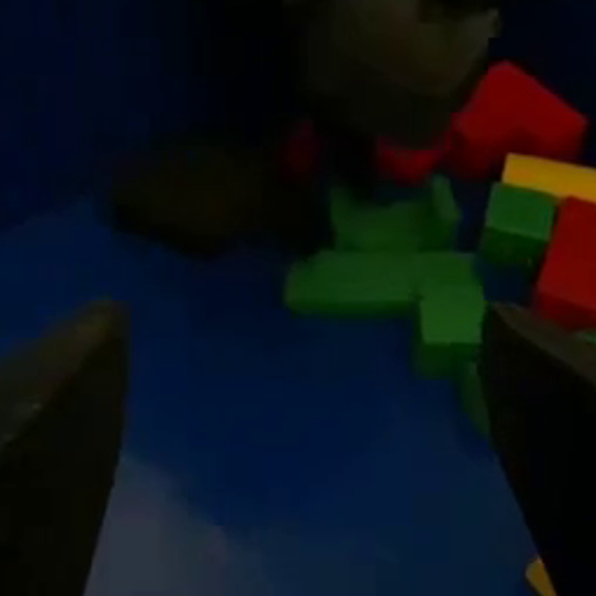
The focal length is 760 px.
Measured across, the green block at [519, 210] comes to 1.2 inches.
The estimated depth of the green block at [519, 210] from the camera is 14.3 inches.
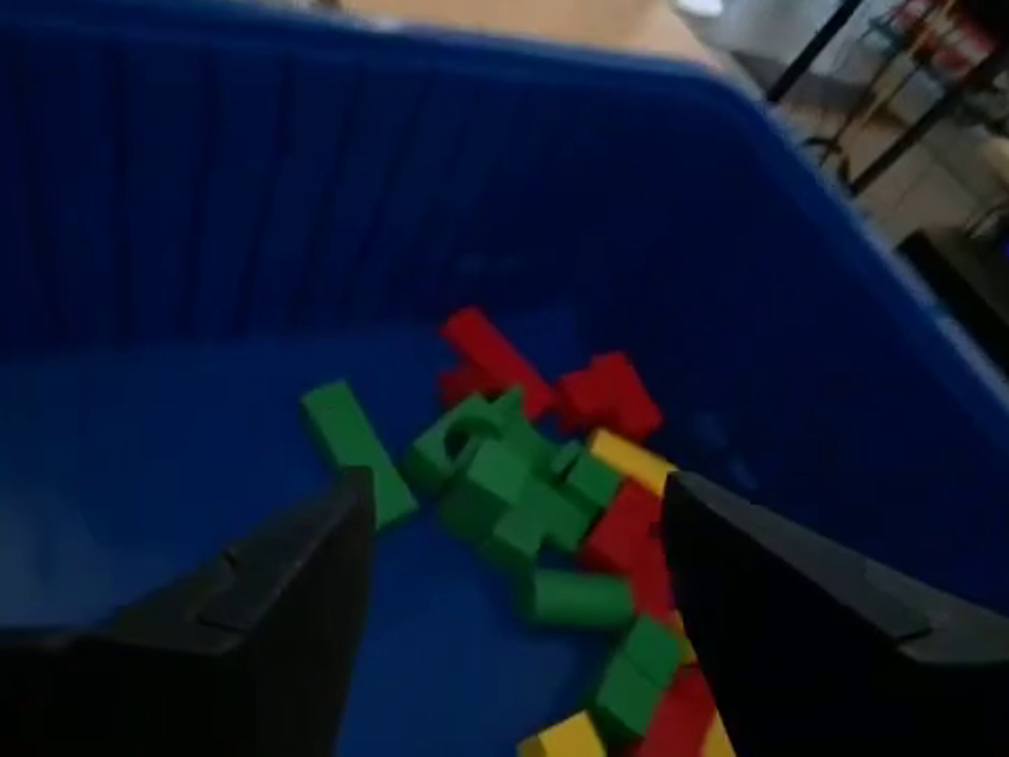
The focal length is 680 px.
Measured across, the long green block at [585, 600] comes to 1.1 inches.
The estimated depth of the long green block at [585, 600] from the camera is 14.7 inches.
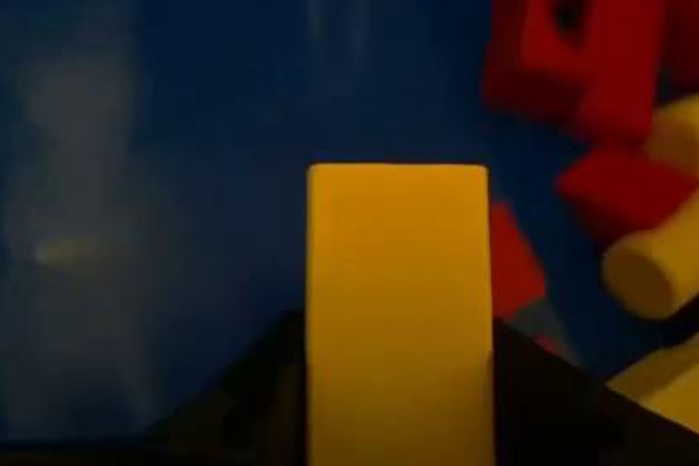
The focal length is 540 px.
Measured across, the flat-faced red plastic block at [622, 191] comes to 1.3 inches.
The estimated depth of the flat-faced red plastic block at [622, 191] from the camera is 7.3 inches.
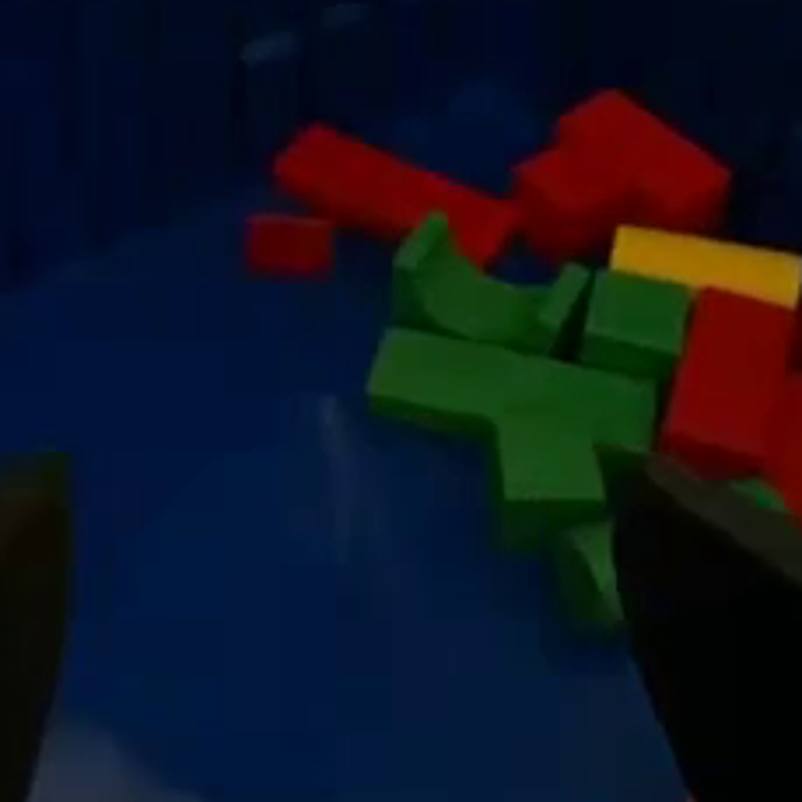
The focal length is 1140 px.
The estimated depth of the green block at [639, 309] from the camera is 14.4 inches.
